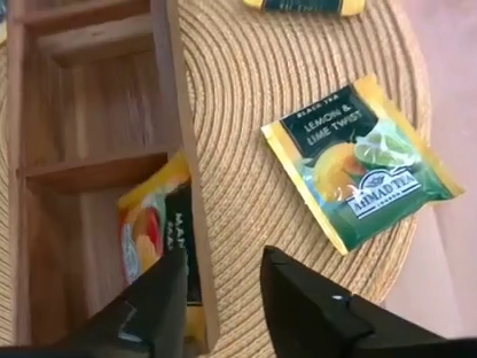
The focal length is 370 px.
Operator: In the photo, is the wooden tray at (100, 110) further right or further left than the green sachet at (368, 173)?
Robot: left
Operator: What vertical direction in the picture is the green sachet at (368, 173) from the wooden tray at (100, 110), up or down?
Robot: down
